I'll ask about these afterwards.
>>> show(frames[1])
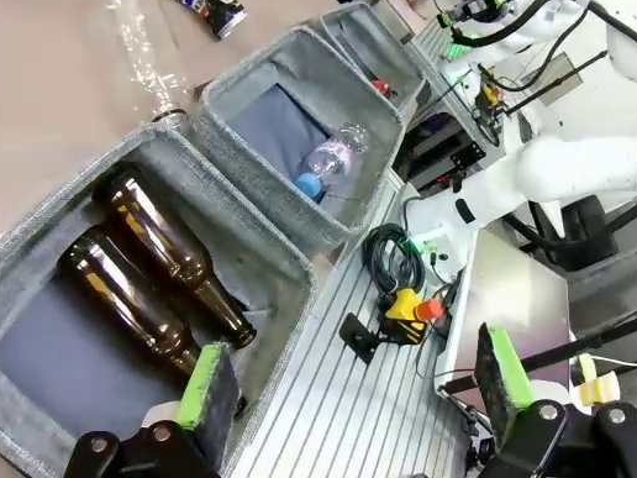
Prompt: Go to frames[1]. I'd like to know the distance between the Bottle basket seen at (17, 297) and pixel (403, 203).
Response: 872 millimeters

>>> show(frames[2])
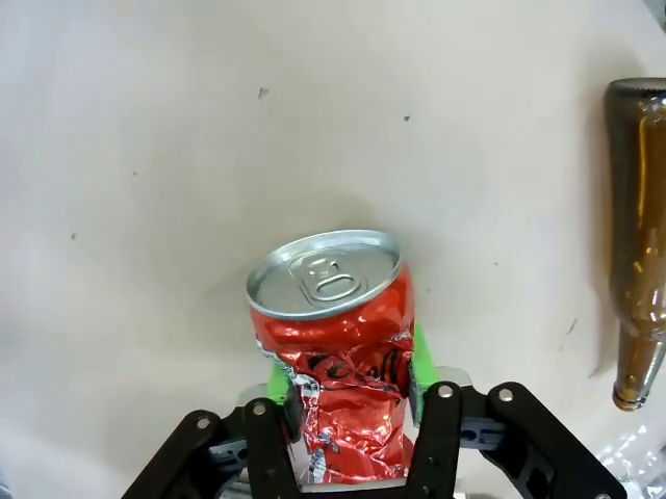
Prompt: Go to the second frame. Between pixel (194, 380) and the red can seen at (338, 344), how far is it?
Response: 89 millimeters

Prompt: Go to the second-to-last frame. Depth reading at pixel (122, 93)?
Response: 452 millimeters

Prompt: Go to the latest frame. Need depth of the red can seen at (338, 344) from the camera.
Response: 110 millimeters

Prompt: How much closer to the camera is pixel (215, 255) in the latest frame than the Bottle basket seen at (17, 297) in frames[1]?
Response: 157 millimeters

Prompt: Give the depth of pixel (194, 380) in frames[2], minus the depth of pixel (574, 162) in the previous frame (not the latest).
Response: -547 millimeters

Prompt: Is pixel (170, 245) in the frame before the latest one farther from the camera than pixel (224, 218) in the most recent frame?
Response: yep

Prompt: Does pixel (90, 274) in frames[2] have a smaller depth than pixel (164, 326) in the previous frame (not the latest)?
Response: yep

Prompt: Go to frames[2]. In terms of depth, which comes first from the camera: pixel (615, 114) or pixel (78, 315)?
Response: pixel (615, 114)

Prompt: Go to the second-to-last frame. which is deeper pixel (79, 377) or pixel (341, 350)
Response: pixel (341, 350)

